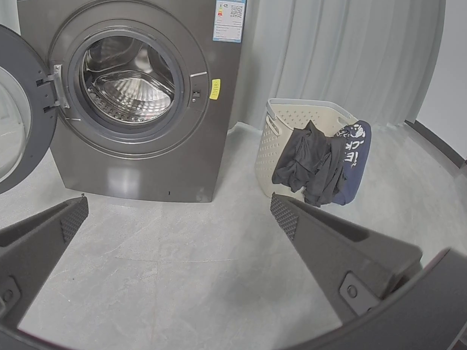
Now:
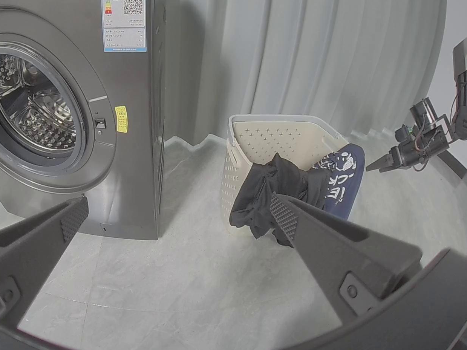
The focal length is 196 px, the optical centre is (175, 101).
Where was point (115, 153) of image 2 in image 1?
[202, 118]
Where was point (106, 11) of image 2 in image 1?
[218, 13]
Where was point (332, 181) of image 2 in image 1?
[348, 146]
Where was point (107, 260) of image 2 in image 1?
[169, 221]
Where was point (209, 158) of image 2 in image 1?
[240, 140]
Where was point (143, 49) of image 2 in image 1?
[238, 41]
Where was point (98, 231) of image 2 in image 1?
[162, 196]
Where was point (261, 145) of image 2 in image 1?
[289, 124]
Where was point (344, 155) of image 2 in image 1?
[356, 126]
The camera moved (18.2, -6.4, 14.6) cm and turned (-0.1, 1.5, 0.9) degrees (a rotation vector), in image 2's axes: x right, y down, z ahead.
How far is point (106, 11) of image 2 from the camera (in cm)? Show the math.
Same point in image 1: (218, 13)
Lens distortion: too large to triangulate
Estimated depth ≈ 26.3 cm
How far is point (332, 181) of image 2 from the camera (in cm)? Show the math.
Same point in image 1: (348, 146)
Lens distortion: too large to triangulate
Estimated depth ≈ 41.6 cm
